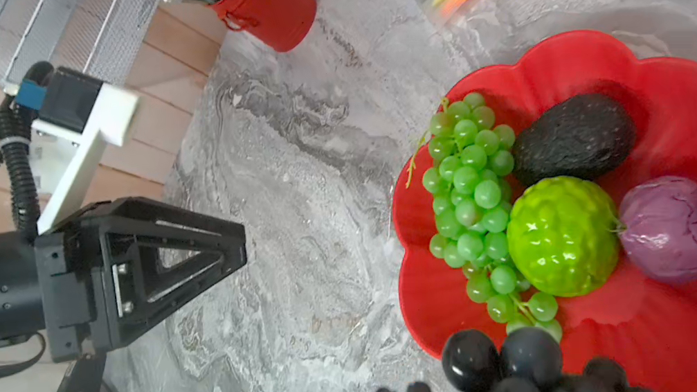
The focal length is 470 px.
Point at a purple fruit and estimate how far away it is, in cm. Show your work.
Pixel: (673, 236)
Edge pixels: (672, 176), (672, 283)
Size in the image = 283 - 176 = 107 px
True size ≈ 6.0 cm
Depth = focal length · true size / size in the image = 470 · 6.0 / 107 = 26.4 cm
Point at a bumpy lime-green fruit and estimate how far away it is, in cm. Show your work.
Pixel: (562, 219)
Edge pixels: (507, 236), (617, 236)
Size in the image = 617 - 507 = 110 px
True size ≈ 6.9 cm
Depth = focal length · true size / size in the image = 470 · 6.9 / 110 = 29.5 cm
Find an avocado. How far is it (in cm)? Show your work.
Pixel: (576, 141)
Edge pixels: (514, 144), (635, 132)
Size in the image = √((635 - 514)² + (144 - 132)²) = 122 px
True size ≈ 8.2 cm
Depth = focal length · true size / size in the image = 470 · 8.2 / 122 = 31.6 cm
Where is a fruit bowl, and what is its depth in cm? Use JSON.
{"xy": [664, 329], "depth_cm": 29.1}
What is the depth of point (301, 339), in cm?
47.8
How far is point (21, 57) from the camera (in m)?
0.566
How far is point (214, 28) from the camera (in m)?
0.787
